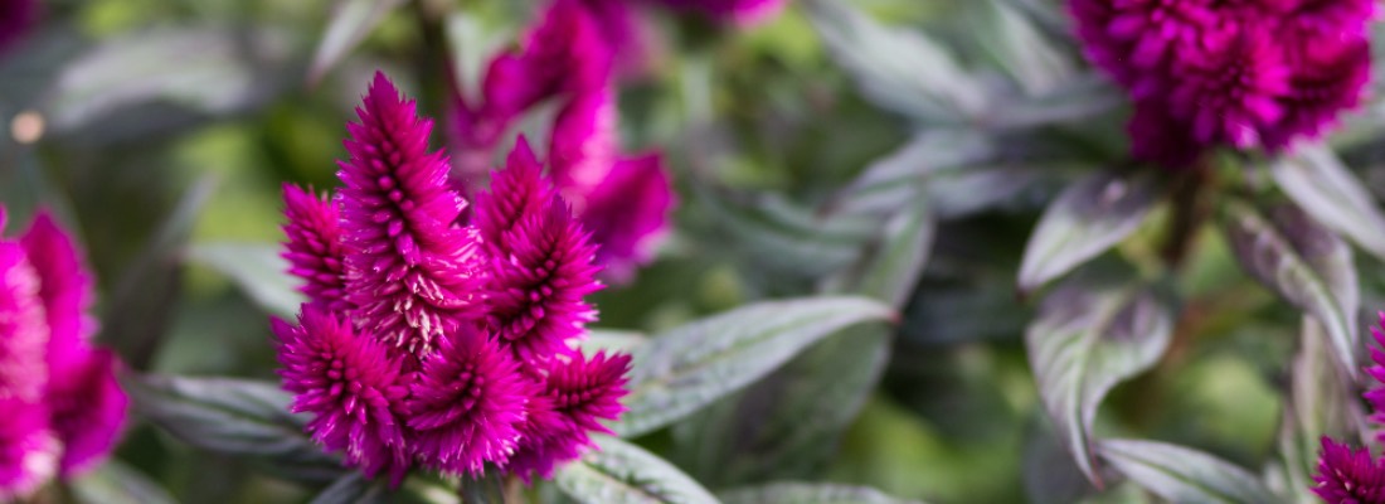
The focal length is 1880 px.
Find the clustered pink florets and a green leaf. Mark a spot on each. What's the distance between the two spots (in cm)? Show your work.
Clustered pink florets: at (442, 311), depth ≈ 46.2 cm
Green leaf: at (729, 353), depth ≈ 55.6 cm
Difference in the image plane ≈ 7.4 cm
Depth difference = 55.6 - 46.2 = 9.4 cm
Total distance = sqrt(difference in the image plane^2 + depth difference^2) = sqrt(7.4^2 + 9.4^2) = 12.0 cm
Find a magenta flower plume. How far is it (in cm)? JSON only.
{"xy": [402, 226], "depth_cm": 44.4}
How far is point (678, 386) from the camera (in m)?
0.553
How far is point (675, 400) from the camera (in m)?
0.550
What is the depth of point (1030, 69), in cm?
72.2
